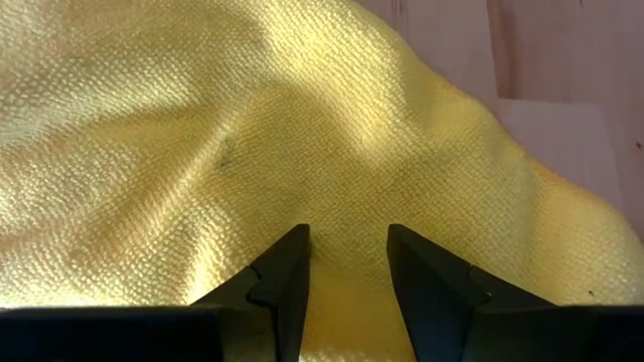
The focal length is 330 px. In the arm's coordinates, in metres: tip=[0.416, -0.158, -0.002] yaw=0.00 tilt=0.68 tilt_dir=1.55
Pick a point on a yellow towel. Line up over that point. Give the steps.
Yellow towel: pixel (215, 121)
Where the gripper would land: (354, 241)
Gap right in the image ≈ -0.051 m
Gap up in the image ≈ 0.043 m
Image right, in the arm's axes = (cos(yaw), sin(yaw)) = (cos(0.00), sin(0.00)) = (1.000, 0.000)
Image up, in the arm's axes = (-sin(yaw), cos(yaw)) = (0.000, 1.000)
Move = gap right · image right + gap up · image up = -0.051 · (1.000, 0.000) + 0.043 · (0.000, 1.000) = (-0.051, 0.043) m
New position = tip + move = (0.416, -0.158) + (-0.051, 0.043) = (0.365, -0.115) m
Length of the move = √((-0.051)² + 0.043²) = 0.067 m
Lined up before the move (within 0.02 m)? 0.067 ≥ 0.02, so no
